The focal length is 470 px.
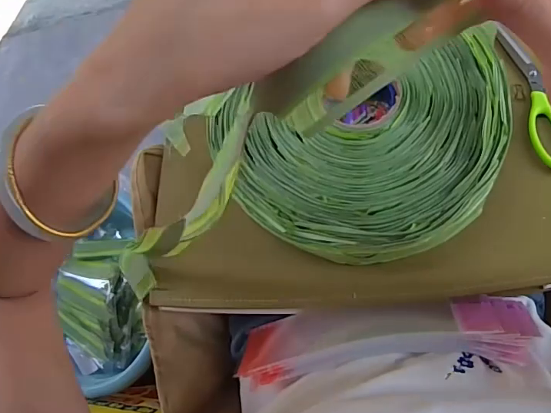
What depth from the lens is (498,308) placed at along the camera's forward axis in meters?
0.405

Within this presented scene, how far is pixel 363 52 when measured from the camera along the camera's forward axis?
14.9cm

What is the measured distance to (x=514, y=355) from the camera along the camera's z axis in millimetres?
358

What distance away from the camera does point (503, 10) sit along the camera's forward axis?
127 mm

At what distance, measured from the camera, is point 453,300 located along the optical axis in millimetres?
420

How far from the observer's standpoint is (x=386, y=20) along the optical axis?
0.144m

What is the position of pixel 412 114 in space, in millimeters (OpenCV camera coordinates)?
(127, -84, 419)

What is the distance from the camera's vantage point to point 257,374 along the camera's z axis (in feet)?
1.379

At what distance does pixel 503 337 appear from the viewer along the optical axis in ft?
1.197

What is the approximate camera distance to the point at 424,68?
0.433 meters
